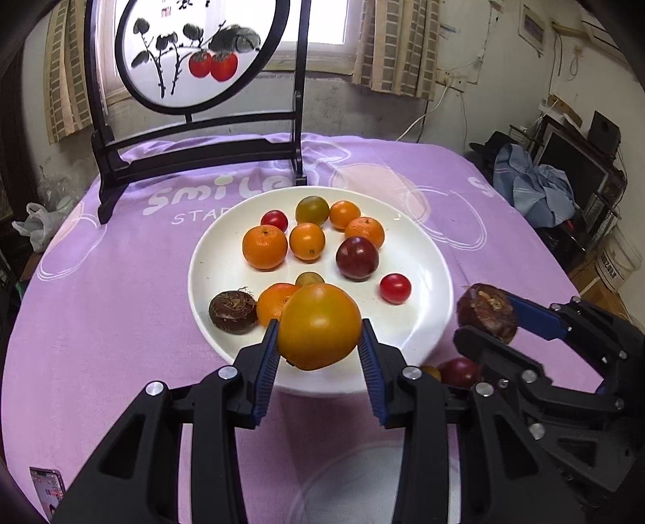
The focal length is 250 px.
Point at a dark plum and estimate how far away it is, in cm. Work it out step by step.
Location: (356, 258)
Edges: (342, 275), (371, 243)
Size in pixels = √((371 - 342)² + (275 - 243)²) = 43 px
Real size ≈ 4.2 cm
Depth = focal length · real size / size in pixels = 250 · 4.2 / 43 = 24.4 cm
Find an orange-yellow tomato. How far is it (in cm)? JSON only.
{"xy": [318, 325], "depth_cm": 9.8}
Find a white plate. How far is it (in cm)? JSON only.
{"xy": [423, 319], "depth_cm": 21.6}
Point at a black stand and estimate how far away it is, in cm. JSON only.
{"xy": [193, 153], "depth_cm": 34.0}
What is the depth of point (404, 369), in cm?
7.9
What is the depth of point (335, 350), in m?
0.10
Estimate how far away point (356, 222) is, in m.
0.27
